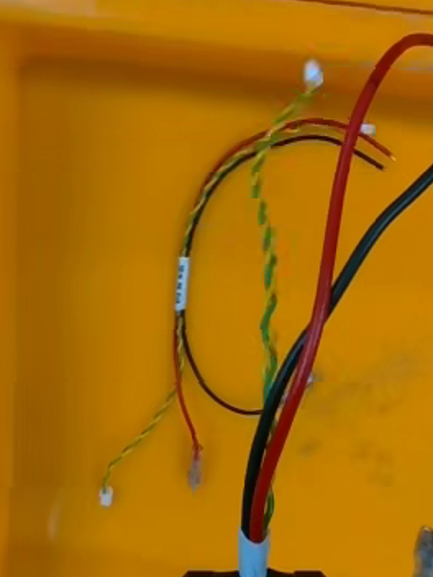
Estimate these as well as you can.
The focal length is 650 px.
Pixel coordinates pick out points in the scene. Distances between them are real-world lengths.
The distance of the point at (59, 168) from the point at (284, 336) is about 11.9cm.
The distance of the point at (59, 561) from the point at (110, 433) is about 7.5cm.
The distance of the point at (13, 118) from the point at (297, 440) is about 18.5cm.
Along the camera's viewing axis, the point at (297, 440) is 29.3cm out.
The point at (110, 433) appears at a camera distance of 30.1cm.
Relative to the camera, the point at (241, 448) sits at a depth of 29.6cm.
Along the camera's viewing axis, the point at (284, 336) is 28.1cm out.
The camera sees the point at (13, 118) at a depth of 27.0cm.
